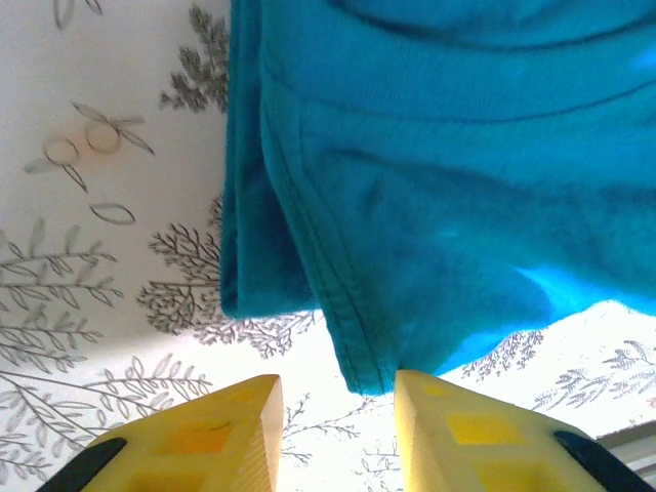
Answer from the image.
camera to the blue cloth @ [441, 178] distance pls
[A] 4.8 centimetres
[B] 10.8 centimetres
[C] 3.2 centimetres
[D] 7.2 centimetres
B
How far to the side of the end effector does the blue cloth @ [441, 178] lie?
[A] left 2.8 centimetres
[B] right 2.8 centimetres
B
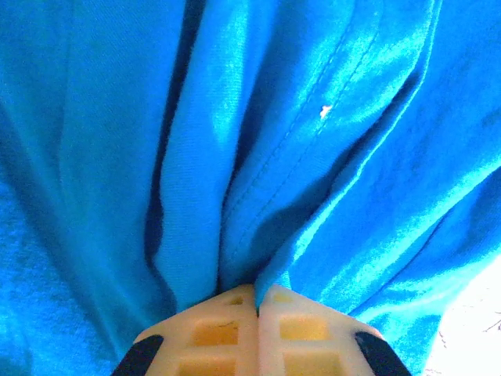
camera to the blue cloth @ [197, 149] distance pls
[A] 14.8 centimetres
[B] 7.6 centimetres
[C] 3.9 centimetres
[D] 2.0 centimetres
B
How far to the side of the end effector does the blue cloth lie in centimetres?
Left 1.6 centimetres
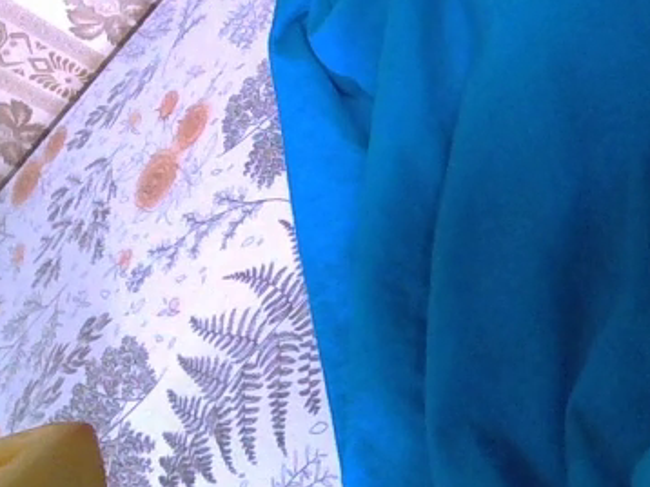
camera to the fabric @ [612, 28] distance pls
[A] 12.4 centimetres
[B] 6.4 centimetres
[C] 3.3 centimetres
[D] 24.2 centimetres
D
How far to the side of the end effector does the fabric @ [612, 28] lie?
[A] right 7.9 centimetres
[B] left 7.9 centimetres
A
